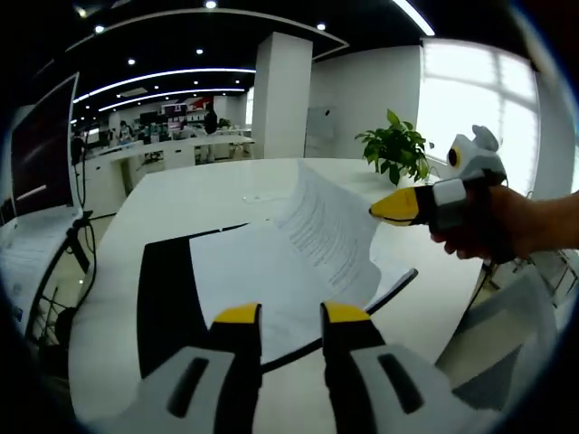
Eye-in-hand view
Of the two, the spot at pixel (x=314, y=61) and the spot at pixel (x=365, y=193), the farther is the spot at pixel (x=314, y=61).
Weighing the spot at pixel (x=209, y=281) against the spot at pixel (x=355, y=167) for camera distance, the nearer is the spot at pixel (x=209, y=281).
Of the two, the spot at pixel (x=246, y=98) and the spot at pixel (x=309, y=282), the farther is the spot at pixel (x=246, y=98).
distance from the spot at pixel (x=246, y=98) to the spot at pixel (x=309, y=282) is roughly 292.8 inches
The z-distance from the camera to the spot at pixel (x=364, y=86) is 96.1 inches.
